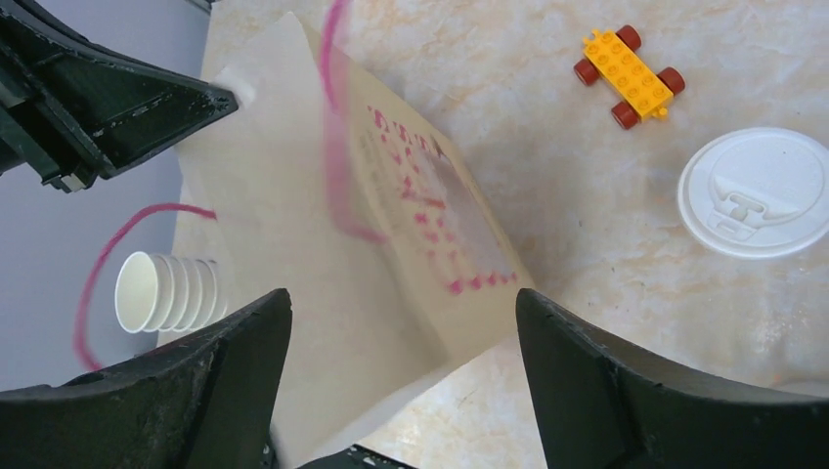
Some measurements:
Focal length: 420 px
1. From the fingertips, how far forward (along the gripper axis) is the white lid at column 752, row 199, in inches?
Approx. 4.5 in.
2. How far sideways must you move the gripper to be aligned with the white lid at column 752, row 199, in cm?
22.6 cm right.
